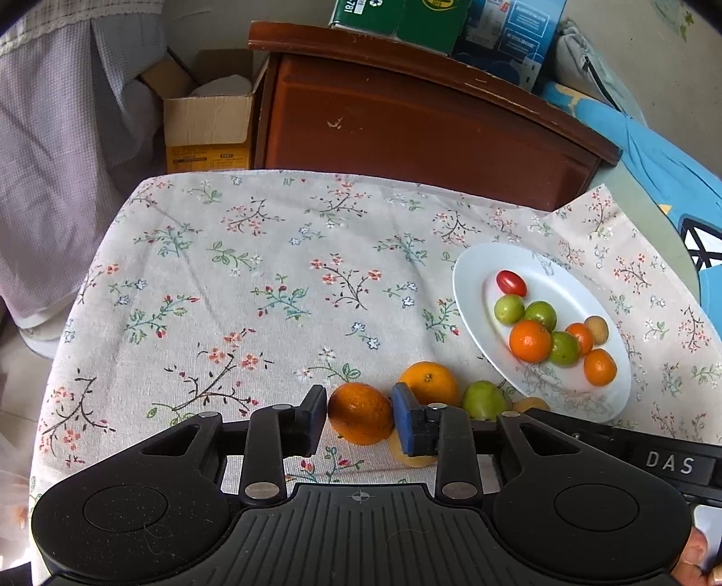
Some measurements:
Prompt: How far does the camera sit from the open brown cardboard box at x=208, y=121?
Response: About 358 mm.

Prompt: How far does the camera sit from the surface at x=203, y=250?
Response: About 235 mm.

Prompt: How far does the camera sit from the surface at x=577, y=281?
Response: About 319 mm.

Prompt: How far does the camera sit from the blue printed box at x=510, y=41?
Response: About 385 mm.

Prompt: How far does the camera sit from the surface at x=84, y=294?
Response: About 176 mm.

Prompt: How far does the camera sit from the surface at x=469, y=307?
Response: About 245 mm.

